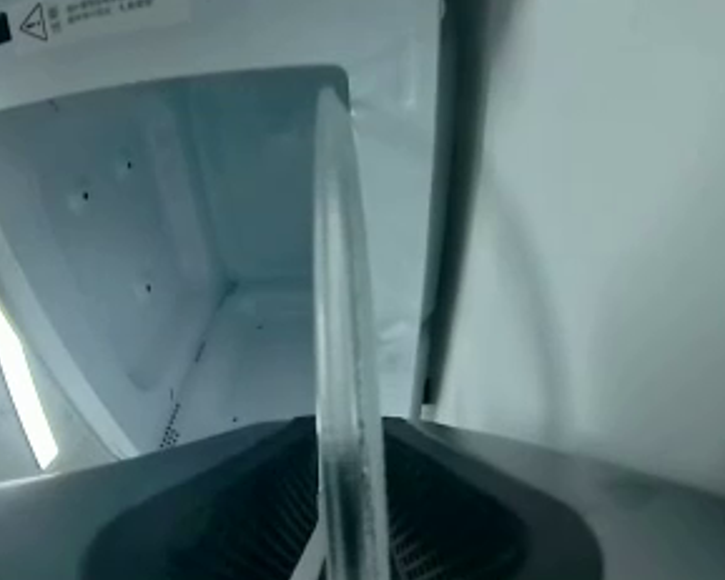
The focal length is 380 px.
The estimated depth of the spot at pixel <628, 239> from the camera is 6.6 cm.
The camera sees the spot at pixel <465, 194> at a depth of 15.8 cm.
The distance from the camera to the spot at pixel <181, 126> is 34.2 cm.
